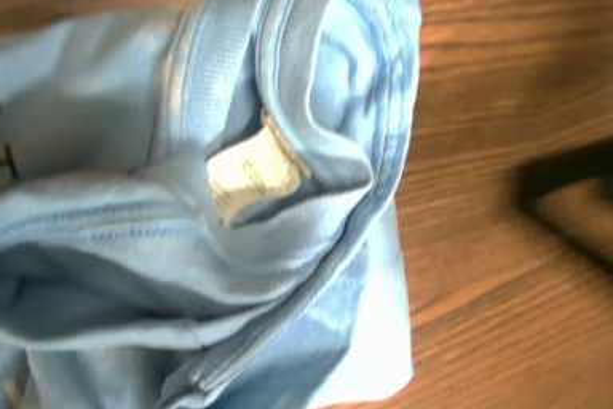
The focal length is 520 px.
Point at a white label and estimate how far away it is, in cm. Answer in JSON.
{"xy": [256, 171], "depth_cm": 18.3}
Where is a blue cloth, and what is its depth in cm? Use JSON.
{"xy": [79, 315], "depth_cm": 16.3}
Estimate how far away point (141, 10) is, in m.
0.18
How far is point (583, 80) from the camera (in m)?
0.25
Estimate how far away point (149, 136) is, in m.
0.17
